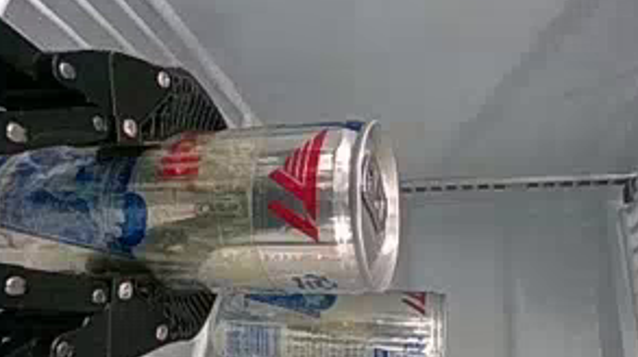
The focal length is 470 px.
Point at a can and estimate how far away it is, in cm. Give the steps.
Position in the image: (342, 336)
Edge pixels: (212, 337), (445, 337)
Apparent span = 445 - 212 = 233 px
Real span ≈ 13.1 cm
Distance = focal length · real span / apparent span = 470 · 13.1 / 233 = 26.4 cm
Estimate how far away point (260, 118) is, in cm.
35.3
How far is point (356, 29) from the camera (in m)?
0.26
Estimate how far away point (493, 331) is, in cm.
41.2
